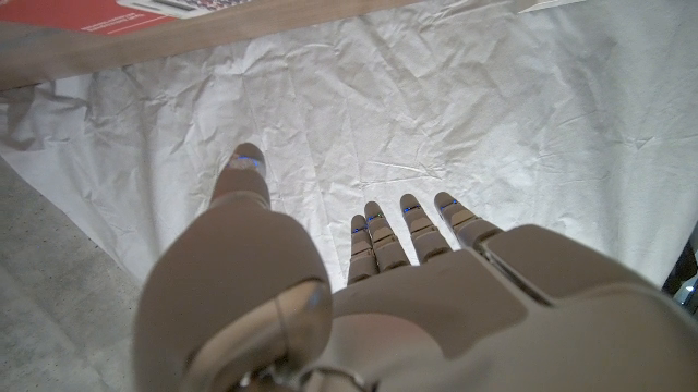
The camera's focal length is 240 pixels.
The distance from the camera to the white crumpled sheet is 501 mm.
